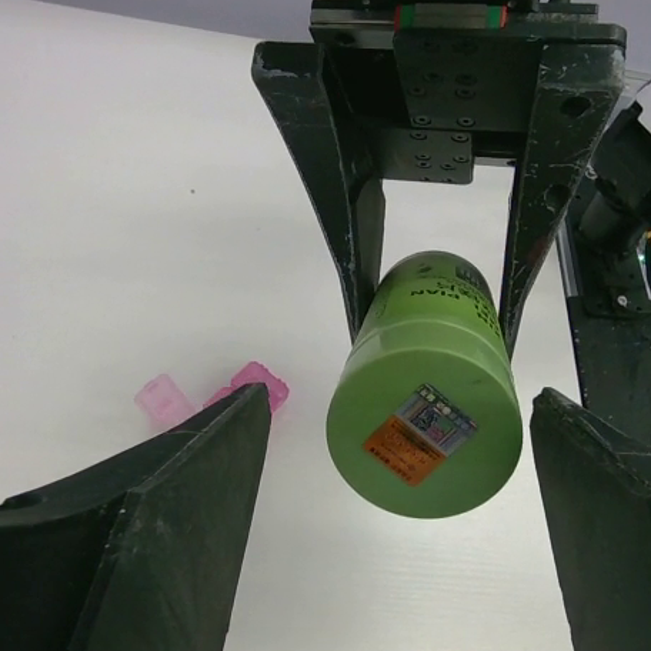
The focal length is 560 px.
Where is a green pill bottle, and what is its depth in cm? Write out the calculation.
Position in the image: (424, 419)
Opposite edges: (350, 355), (521, 421)
Size in pixels = sqrt((521 - 350)^2 + (421 - 355)^2) = 183 px
Physical size: about 4.5 cm
Distance from the camera = focal length * physical size / size in pixels = 560 * 4.5 / 183 = 13.8 cm
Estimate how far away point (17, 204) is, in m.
0.492
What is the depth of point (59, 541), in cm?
6.0
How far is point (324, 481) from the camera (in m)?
0.417
